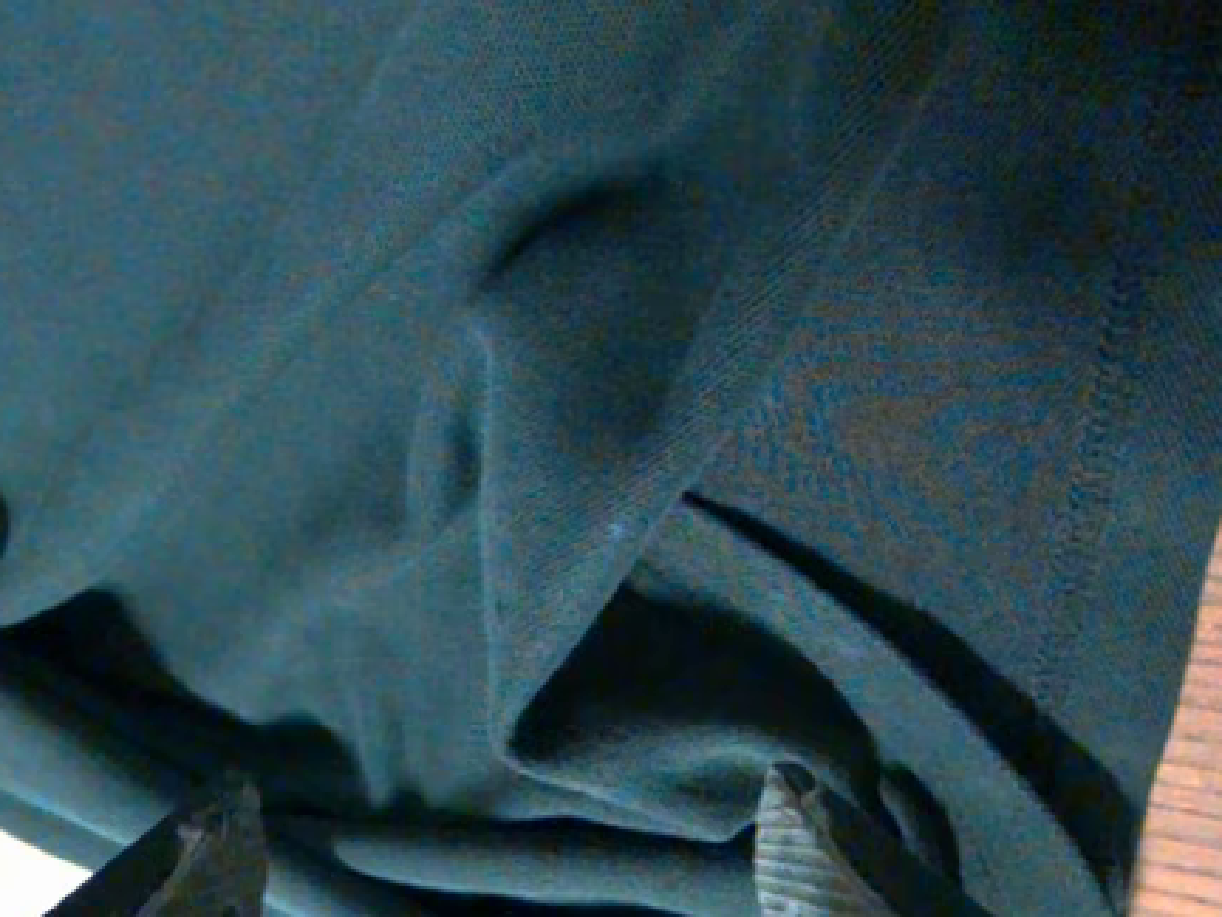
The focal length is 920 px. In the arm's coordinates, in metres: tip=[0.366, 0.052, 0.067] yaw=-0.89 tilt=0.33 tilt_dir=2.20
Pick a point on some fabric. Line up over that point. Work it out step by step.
Fabric: pixel (502, 414)
Spot straight below the gripper: (648, 538)
Gap right in the picture ≈ -0.021 m
Gap up in the picture ≈ 0.026 m
Picture right, in the arm's axes = (cos(yaw), sin(yaw)) = (cos(-0.89), sin(-0.89)) = (0.629, -0.777)
Picture up, in the arm's axes = (-sin(yaw), cos(yaw)) = (0.777, 0.629)
Move = gap right * picture right + gap up * picture up = -0.021 * (0.629, -0.777) + 0.026 * (0.777, 0.629) = (0.007, 0.033) m
Goal = tip + move = (0.366, 0.052) + (0.007, 0.033) = (0.373, 0.085) m
Length of the move = sqrt(0.007^2 + 0.033^2) = 0.034 m
Lined up to begin with (within 0.02 m)? 0.034 >= 0.02, so no
